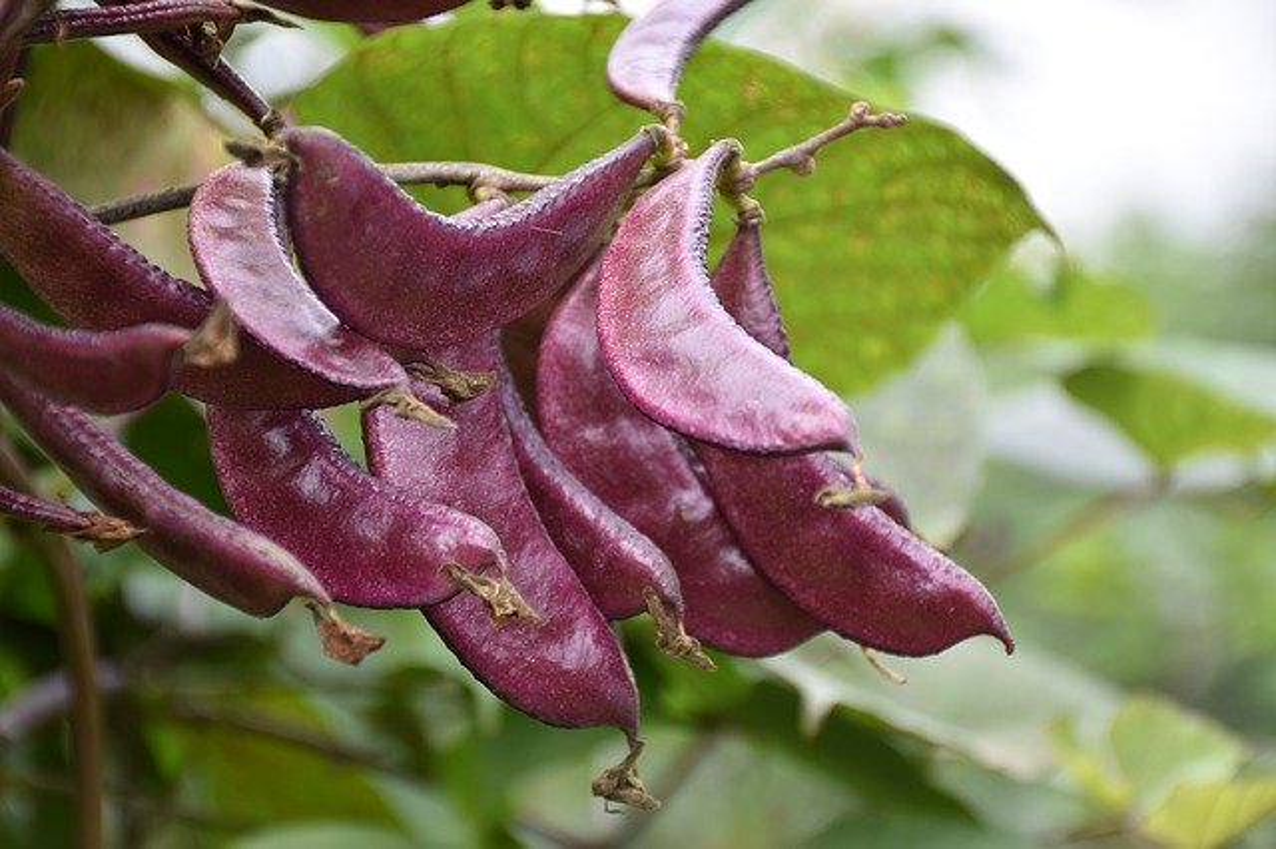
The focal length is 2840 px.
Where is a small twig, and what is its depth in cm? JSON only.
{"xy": [391, 170], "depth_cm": 45.1}
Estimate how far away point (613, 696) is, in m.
0.45
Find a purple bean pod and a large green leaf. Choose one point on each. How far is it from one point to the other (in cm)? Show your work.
Purple bean pod: pixel (571, 620), depth ≈ 44.4 cm
Large green leaf: pixel (820, 226), depth ≈ 60.5 cm
Difference across the image ≈ 8.8 cm
Depth difference = 60.5 − 44.4 = 16.1 cm
Straight-line distance = √(difference across the image² + depth difference²) = √(8.8² + 16.1²) = 18.3 cm
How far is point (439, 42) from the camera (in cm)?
55.6
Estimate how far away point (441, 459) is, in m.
0.44
